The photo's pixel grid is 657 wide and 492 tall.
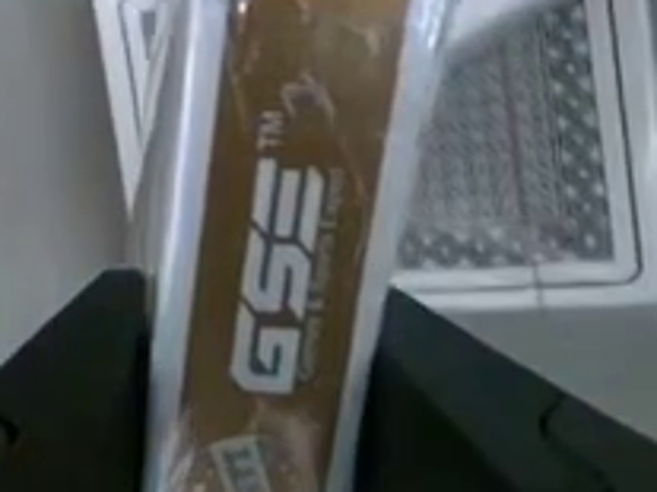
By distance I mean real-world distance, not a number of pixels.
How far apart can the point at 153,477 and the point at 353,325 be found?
21 mm

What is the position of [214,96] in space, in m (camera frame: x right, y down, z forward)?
(-0.009, -0.012, 0.079)

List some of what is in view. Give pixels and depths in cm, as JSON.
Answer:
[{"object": "white card box", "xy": [284, 239], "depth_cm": 8.3}]

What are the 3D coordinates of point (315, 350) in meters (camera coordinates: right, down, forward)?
(-0.002, 0.008, 0.087)

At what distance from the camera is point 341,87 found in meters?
0.080

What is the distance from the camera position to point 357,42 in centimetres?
7.9

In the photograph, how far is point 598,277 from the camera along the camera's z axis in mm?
173

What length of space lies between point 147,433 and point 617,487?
38 mm

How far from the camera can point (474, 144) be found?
17.5cm

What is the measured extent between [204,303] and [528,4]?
8.1 centimetres

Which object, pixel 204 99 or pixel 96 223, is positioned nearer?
pixel 204 99

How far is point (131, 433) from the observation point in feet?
0.270

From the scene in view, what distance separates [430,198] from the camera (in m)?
0.178

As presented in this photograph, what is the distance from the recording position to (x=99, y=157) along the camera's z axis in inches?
7.62

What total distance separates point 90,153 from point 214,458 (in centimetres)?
11.4

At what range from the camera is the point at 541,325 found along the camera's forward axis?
0.192 metres

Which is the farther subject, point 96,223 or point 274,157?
point 96,223
